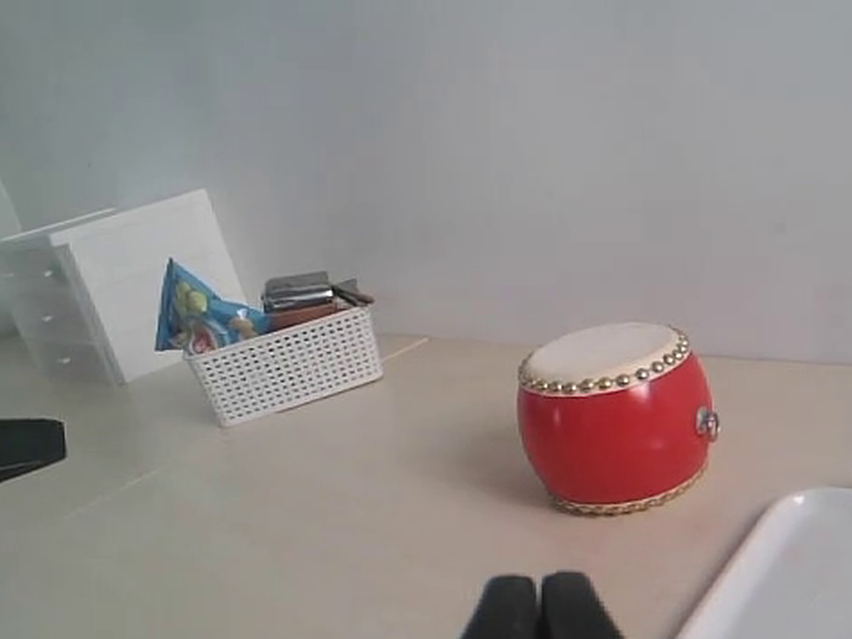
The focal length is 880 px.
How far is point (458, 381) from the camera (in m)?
0.966
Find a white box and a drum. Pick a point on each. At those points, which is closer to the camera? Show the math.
White box: pixel (124, 279), depth: about 132.1 cm
Drum: pixel (614, 420), depth: about 57.6 cm
Comparison: 57.6 < 132.1
Closer: drum
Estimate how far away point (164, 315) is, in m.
1.024
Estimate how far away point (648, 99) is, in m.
0.784
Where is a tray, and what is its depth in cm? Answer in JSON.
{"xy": [799, 609], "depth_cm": 47.5}
